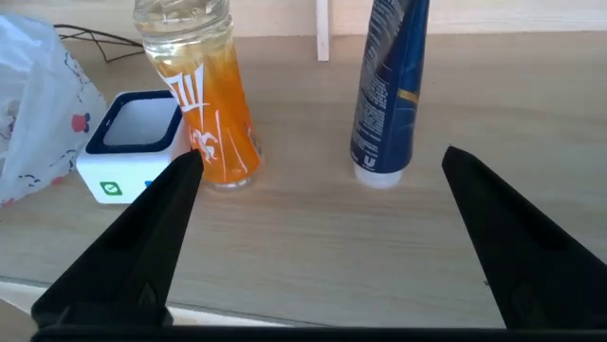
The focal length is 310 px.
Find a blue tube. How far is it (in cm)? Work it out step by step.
Location: (385, 95)
Edges: (358, 88), (420, 96)
Apparent span = √((420 − 358)² + (96 − 88)²) = 63 px
Actual span ≈ 4.5 cm
Depth = focal length × actual span ÷ apparent span = 310 × 4.5 ÷ 63 = 22.1 cm
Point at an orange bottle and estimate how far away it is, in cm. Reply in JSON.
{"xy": [205, 120], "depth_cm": 24.8}
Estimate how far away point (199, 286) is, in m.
0.246
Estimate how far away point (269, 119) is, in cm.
38.3
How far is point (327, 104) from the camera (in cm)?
39.3
